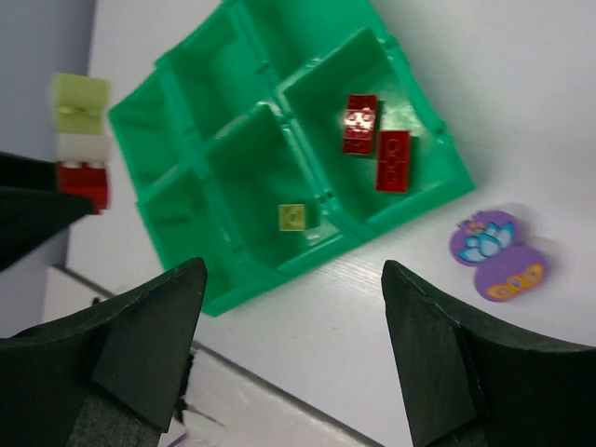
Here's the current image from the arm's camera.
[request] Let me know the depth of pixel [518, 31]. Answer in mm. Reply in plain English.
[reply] Looking through the camera, pixel [518, 31] is about 341 mm away.
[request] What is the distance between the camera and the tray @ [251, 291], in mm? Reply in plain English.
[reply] From where the picture was taken, the tray @ [251, 291] is about 454 mm away.
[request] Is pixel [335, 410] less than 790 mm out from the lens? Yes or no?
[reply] yes
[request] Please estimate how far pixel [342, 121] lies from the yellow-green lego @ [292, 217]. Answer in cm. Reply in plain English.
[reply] distance from pixel [342, 121] to the yellow-green lego @ [292, 217] is roughly 12.5 cm
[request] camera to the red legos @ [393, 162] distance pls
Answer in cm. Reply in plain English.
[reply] The estimated depth of the red legos @ [393, 162] from the camera is 38.2 cm.
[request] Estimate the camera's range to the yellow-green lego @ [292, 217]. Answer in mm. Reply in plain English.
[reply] The camera is separated from the yellow-green lego @ [292, 217] by 438 mm.
